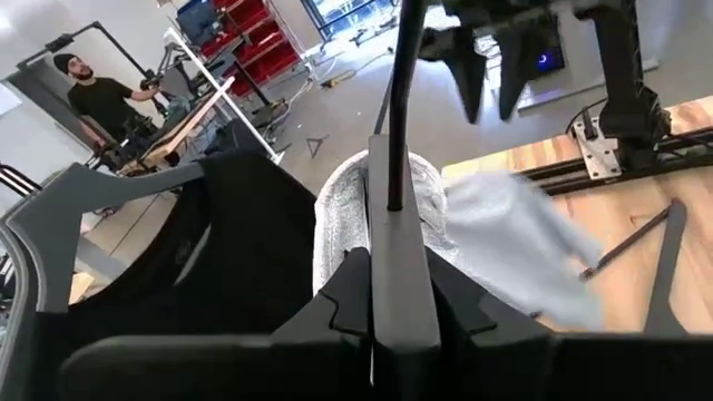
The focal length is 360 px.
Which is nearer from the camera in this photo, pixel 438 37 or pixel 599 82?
pixel 438 37

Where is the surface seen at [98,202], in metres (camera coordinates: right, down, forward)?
(-0.248, -0.001, 0.339)

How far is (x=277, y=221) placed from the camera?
505mm

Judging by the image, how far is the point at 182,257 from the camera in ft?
1.283

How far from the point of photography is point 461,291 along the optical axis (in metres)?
0.075

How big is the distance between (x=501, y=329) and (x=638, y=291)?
0.642 m

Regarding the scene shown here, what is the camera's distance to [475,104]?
346mm

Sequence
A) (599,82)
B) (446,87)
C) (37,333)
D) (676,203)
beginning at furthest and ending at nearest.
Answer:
(446,87) → (599,82) → (676,203) → (37,333)

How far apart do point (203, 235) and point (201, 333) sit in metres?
0.112

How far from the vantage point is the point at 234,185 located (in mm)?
470

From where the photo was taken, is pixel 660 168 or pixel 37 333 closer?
pixel 37 333

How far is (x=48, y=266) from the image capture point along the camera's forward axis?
0.947 feet

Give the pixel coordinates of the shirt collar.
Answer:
(429, 212)

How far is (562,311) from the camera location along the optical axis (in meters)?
0.528

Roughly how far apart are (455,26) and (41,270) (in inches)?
16.26

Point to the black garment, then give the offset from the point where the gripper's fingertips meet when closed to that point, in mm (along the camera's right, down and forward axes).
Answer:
(223, 256), offset (-172, 44, 318)

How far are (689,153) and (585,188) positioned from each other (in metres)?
0.168

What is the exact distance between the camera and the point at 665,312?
1.671 feet

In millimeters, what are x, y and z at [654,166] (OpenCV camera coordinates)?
(542, -68, 655)
